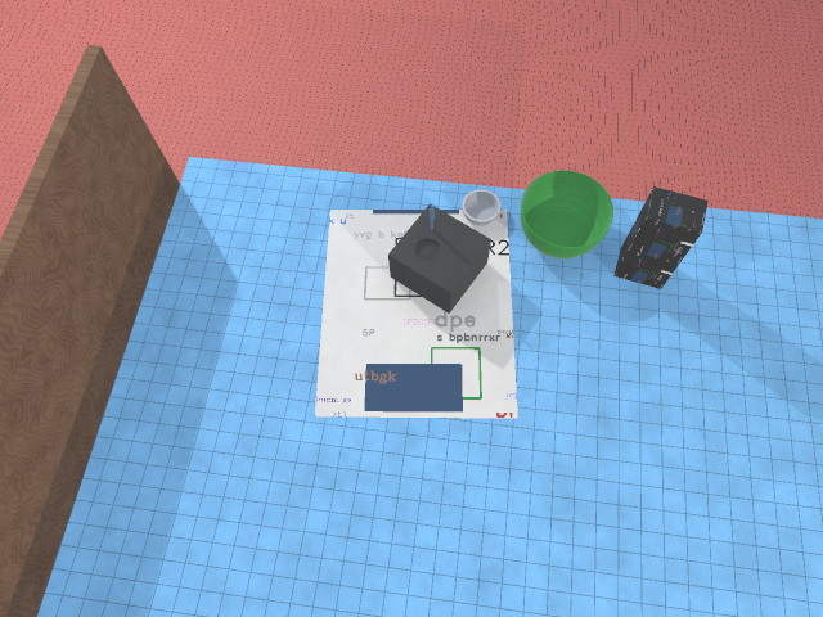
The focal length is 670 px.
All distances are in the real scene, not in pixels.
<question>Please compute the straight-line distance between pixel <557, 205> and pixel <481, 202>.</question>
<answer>~12.3 centimeters</answer>
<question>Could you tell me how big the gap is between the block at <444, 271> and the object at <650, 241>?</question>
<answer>~19.7 centimeters</answer>
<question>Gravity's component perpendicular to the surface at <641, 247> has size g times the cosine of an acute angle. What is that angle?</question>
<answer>~90 deg</answer>
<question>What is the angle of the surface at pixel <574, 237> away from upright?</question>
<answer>~90 deg</answer>
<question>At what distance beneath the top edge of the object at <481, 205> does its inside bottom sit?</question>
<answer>~1.9 centimeters</answer>
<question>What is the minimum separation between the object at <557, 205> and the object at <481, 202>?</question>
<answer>~3.7 centimeters</answer>
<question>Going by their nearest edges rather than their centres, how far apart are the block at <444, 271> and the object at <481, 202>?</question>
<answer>~4.1 centimeters</answer>
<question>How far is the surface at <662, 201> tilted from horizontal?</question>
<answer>~0 deg</answer>
